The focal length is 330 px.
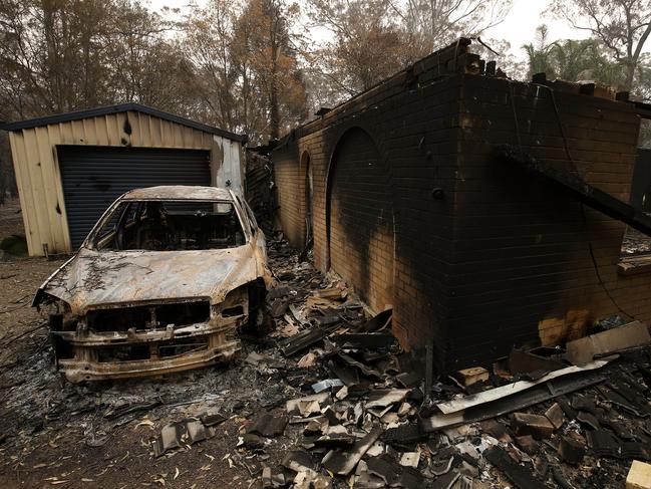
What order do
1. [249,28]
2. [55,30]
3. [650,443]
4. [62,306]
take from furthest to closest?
[249,28]
[55,30]
[62,306]
[650,443]

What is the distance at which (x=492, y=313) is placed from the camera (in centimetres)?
300

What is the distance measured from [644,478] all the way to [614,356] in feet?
4.94

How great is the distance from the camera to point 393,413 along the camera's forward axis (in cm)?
282

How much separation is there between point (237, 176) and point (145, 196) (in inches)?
193

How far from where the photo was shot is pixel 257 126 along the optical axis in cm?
2113

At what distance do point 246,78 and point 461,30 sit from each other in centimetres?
1394

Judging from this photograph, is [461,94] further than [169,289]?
No

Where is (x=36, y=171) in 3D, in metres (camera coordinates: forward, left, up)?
(7.67, 6.65, 1.69)

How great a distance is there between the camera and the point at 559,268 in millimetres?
3188

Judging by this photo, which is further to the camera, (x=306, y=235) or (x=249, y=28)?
(x=249, y=28)

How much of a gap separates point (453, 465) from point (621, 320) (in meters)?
2.85

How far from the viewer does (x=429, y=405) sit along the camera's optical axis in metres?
2.68

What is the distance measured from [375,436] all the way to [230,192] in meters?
3.82

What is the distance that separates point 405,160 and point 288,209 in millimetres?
6519

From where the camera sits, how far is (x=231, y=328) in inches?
125

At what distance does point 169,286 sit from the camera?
3110mm

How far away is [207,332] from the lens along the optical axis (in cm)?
302

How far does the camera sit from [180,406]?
9.87ft

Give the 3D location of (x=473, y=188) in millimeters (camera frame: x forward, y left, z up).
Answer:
(2666, -1191, 451)

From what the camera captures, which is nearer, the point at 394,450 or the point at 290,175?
the point at 394,450

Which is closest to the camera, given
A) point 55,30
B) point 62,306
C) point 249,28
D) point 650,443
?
point 650,443

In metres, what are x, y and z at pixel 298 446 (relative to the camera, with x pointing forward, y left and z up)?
(2.58, 0.21, -1.56)
